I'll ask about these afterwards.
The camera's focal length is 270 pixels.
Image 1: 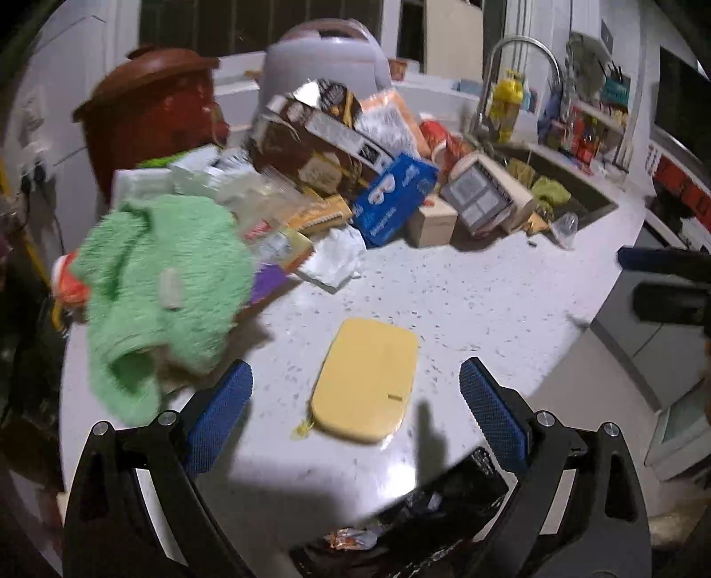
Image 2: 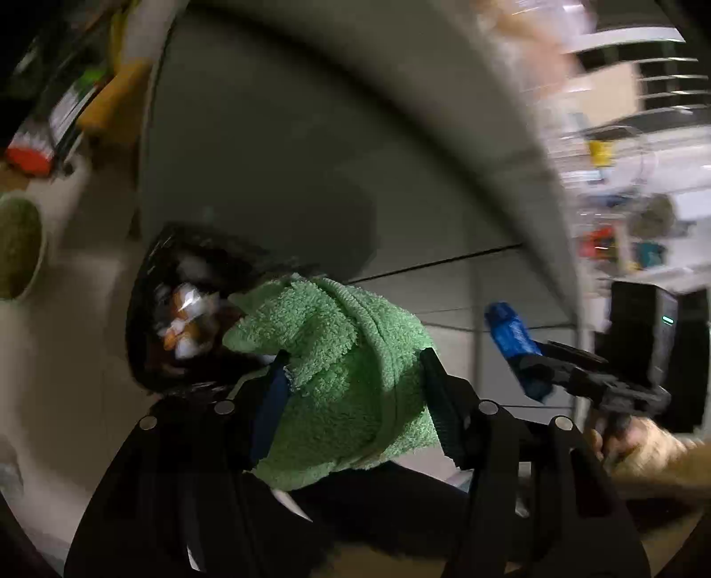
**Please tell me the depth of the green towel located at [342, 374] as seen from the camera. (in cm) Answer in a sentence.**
I'd estimate 10.8 centimetres.

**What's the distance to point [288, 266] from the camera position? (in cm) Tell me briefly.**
39.4 centimetres.

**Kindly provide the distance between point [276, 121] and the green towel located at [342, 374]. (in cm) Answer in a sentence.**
It's about 14.4 centimetres.

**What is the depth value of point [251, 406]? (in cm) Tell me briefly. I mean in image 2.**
Roughly 7.3 centimetres.

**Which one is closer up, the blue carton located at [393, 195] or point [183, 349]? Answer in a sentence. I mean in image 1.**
Pretty sure it's point [183, 349].

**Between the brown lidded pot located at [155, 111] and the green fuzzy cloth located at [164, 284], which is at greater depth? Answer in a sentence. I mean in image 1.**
The brown lidded pot lies farther out.

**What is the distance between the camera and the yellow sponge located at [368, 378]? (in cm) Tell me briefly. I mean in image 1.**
Estimated at 13.2 centimetres.

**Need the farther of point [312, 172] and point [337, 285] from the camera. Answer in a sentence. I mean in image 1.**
Point [312, 172] is the farther one.

